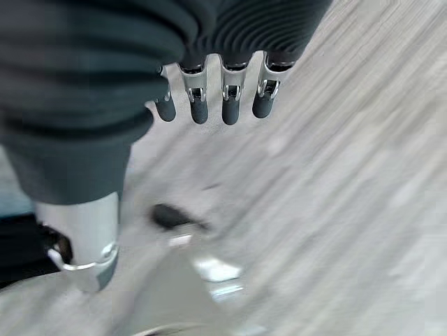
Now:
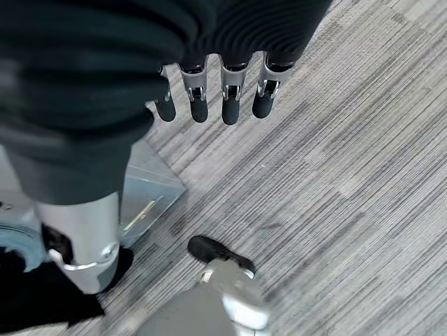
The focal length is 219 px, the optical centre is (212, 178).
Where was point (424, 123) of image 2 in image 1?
[328, 90]
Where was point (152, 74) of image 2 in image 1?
on the gripper
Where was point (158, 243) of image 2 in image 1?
hidden
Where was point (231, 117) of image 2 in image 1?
on the gripper
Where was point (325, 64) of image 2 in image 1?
hidden
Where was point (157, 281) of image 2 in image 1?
hidden
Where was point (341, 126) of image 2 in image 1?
hidden
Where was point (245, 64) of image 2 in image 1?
on the gripper
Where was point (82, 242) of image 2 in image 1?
on the gripper
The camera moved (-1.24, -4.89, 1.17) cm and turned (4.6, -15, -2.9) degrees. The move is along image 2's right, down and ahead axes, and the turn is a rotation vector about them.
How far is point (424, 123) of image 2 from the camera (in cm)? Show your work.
In image 1: (328, 90)
Lens distortion: small
Corrected for the turn = (328, 90) rotated by (-4.6, 15, 2.9) degrees = (415, 103)
Disparity in y = 103 - 123 = -20 px
Pixels from centre = 103 - 178 = -75 px
Depth = (focal length × move down - pixels from centre × move ahead) / disparity = (219 × (-4.89) - (-75) × 1.17) / (-20) = (-1070.91 - (-87.75)) / (-20) = -983.16 / (-20) = 49.2 cm
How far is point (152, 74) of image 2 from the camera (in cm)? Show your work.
In image 1: it moves with the camera, so can't triangulate
Depth ≈ 6.6 cm
